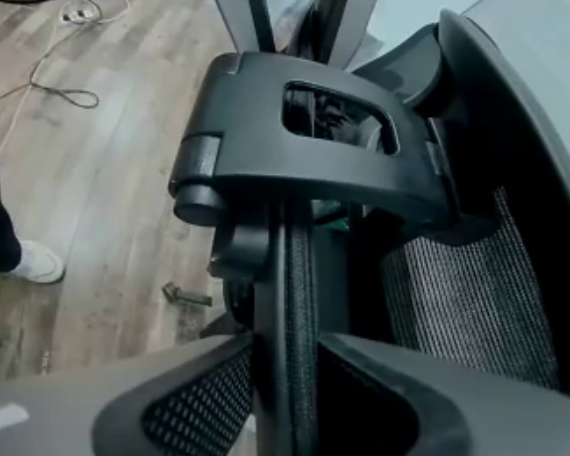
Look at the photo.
Checking: how far is the point at x=158, y=235 from my camera right now?
Answer: 102.9 centimeters
How far would I have to move to get from the backrest near x=286, y=263 to the point at x=72, y=28 in a straight line?
Answer: 176.7 centimeters
what is distance of the backrest near x=286, y=263 to the camera
Answer: 10.7 centimeters
How far is the point at x=144, y=81 located from the point at x=223, y=244?
Answer: 148.0 centimeters
How much distance separates the camera from the point at x=106, y=179?
Answer: 95.7 centimeters
Estimate how far from the lens the point at x=92, y=146 is.
Answer: 94.8 centimeters
